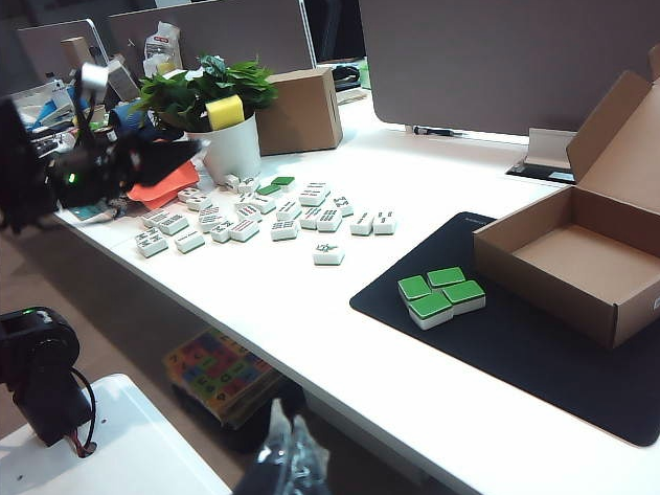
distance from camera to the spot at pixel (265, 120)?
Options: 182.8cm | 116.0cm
116.0cm
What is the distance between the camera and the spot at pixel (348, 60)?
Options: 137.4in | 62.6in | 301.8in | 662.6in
62.6in
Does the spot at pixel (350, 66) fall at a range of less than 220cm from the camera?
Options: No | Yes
Yes
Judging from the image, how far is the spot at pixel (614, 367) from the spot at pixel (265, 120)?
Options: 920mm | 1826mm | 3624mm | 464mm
920mm
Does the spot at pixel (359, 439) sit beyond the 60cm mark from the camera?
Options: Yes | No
Yes
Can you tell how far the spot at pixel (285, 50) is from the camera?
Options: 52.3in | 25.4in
52.3in
